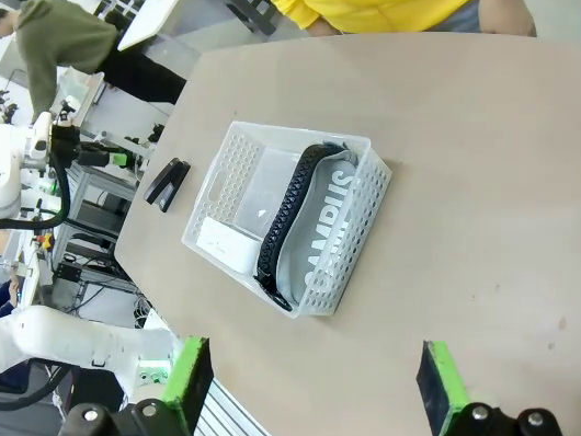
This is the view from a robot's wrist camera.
(1) I need to know: is the point at 569,357 nearer the camera than the point at 460,133 is?
Solution: Yep
(2) Say how far the point at 546,56 is from the point at 141,260. Report lengths in cm. Write numbers in words.
Solution: Eighty-six centimetres
(3) Give the pixel coordinates of the basket. If it isn't there, say 'missing'.
Solution: 373,191
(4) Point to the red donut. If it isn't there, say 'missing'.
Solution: missing
